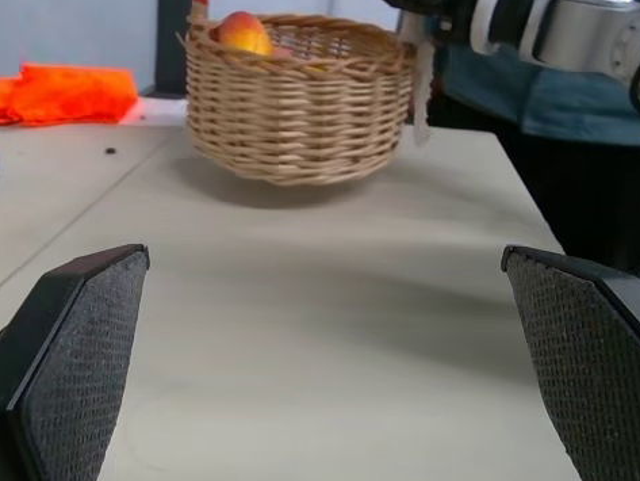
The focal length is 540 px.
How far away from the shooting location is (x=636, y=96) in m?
0.35

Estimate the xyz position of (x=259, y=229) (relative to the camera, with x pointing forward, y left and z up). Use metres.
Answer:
(0.408, 0.047, 0.008)

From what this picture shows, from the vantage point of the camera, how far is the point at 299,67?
38.0 centimetres

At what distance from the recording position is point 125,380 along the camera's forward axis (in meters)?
0.09

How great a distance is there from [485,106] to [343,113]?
0.45 metres

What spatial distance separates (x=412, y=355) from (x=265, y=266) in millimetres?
117

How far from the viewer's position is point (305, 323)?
31.3cm

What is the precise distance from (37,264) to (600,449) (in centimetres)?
35.0

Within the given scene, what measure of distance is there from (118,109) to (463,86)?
1.606 feet

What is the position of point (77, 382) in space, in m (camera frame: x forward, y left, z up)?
(0.069, 0.032, -0.019)

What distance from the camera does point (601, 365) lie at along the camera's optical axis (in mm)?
77

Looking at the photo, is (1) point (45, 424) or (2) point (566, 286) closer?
(1) point (45, 424)

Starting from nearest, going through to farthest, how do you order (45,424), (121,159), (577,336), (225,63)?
(45,424) → (577,336) → (225,63) → (121,159)

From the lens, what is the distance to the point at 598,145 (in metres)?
0.76

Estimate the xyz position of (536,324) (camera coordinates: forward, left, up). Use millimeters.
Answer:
(95, -37, -14)

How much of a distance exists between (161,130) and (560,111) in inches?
20.93

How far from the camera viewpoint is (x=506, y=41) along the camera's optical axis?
39.8 centimetres

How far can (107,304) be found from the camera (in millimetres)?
79

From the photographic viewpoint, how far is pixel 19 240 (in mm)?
367

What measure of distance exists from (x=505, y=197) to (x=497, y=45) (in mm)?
164

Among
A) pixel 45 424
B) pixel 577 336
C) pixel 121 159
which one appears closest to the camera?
pixel 45 424

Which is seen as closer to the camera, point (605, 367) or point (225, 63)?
point (605, 367)

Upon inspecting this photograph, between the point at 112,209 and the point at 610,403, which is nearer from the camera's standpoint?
the point at 610,403
